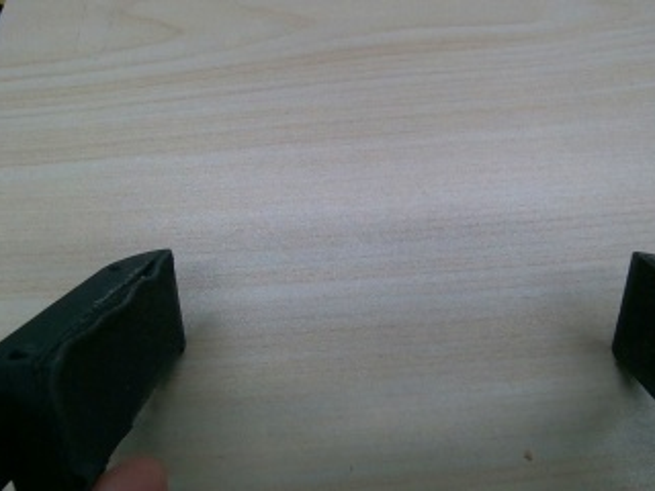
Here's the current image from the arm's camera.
distance camera the surface at [250, 352]

About 10.8 cm

Estimate how far from the lens the surface at [445, 31] is.

About 14.6 cm

What is the distance between the camera and the surface at [279, 324]?

About 11.1 cm

Out of the surface at [412, 176] and the surface at [565, 426], which one is the farther away?

The surface at [412, 176]

Please report the distance between the lens and the surface at [649, 174].

About 11.8 cm

Report the depth value at the surface at [310, 389].

About 10.3 cm

